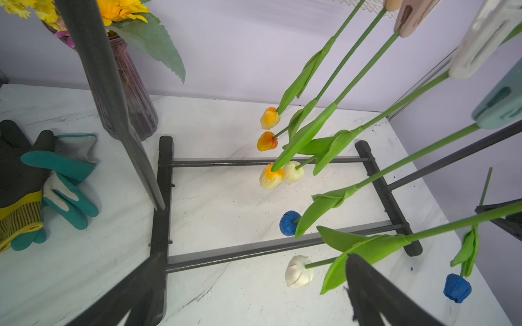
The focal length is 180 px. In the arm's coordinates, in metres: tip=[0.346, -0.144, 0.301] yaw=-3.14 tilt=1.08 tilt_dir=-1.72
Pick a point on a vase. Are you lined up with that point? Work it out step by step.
Vase: at (140, 107)
Spot straight below the gripper: (213, 283)
Gap right in the image ~ -0.184 m
Gap up in the image ~ 0.271 m
Image right, in the arm's axes = (cos(yaw), sin(yaw)) = (cos(-3.14), sin(-3.14)) = (-1.000, -0.002)
Image up, in the arm's axes = (-sin(yaw), cos(yaw)) = (0.002, -1.000)
Move = gap right * image right + gap up * image up = -0.184 * (-1.000, -0.002) + 0.271 * (0.002, -1.000) = (0.185, -0.271) m
Target = tip + move = (0.346, -0.144) + (0.185, -0.271) = (0.531, -0.415) m
Length of the move = sqrt(0.185**2 + (-0.271)**2) = 0.328 m
Lined up (within 0.02 m)? 0.328 >= 0.02, so no
